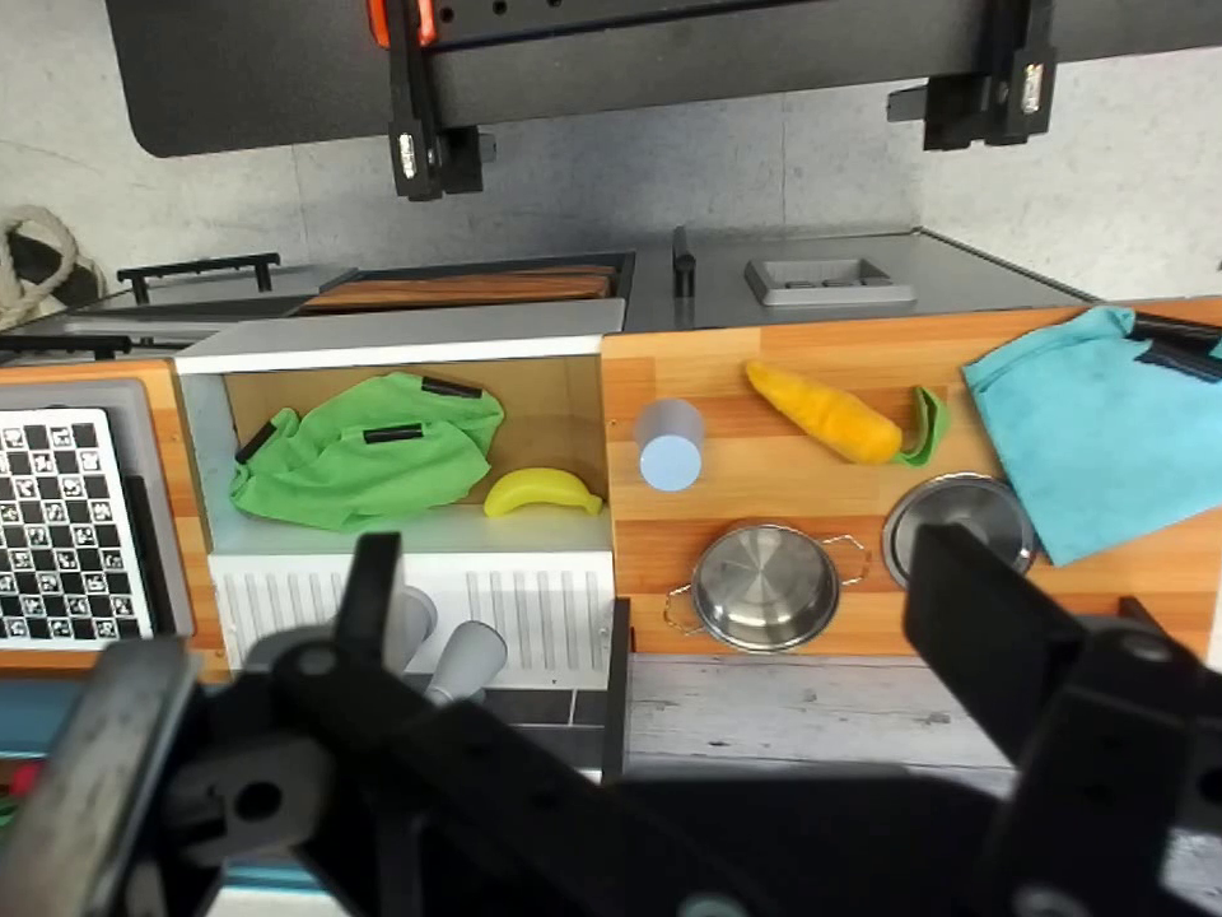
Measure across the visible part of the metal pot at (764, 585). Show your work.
Physical size: about 9.5 cm
Opposite edges: (755, 652), (776, 524)
Size in pixels = sqrt((776 - 755)^2 + (652 - 524)^2) = 130 px
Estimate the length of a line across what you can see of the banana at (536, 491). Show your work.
Physical size: about 8.7 cm
Opposite edges: (487, 493), (589, 490)
Size in pixels = sqrt((589 - 487)^2 + (493 - 490)^2) = 102 px
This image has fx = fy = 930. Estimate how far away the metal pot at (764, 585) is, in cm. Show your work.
Depth = focal length * physical size / size in pixels = 930 * 9.5 / 130 = 68.0 cm
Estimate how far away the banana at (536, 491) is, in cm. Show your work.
Depth = focal length * physical size / size in pixels = 930 * 8.7 / 102 = 79.3 cm
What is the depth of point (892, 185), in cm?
109.7
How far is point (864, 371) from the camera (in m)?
0.619
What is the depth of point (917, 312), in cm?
62.0
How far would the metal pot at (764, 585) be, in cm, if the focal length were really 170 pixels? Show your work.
Depth = focal length * physical size / size in pixels = 170 * 9.5 / 130 = 12.4 cm
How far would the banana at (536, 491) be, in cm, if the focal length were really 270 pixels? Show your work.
Depth = focal length * physical size / size in pixels = 270 * 8.7 / 102 = 23.0 cm
